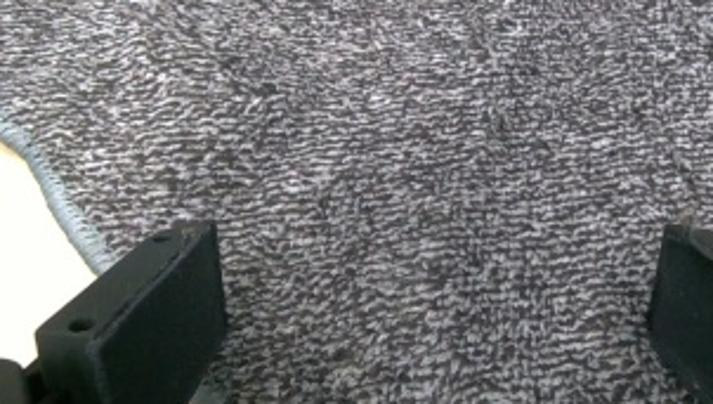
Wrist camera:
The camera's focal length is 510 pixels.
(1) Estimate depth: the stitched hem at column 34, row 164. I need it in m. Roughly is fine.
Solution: Around 0.12 metres.
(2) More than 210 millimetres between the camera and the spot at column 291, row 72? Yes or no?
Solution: No
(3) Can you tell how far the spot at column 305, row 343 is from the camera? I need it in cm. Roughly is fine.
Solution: Around 9 centimetres.
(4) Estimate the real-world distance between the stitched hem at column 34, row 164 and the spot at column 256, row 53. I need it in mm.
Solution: Around 57 millimetres.
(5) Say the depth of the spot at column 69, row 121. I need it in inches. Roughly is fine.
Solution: I'd estimate 5 inches.
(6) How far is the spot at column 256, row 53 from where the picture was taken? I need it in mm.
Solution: Close to 121 millimetres.
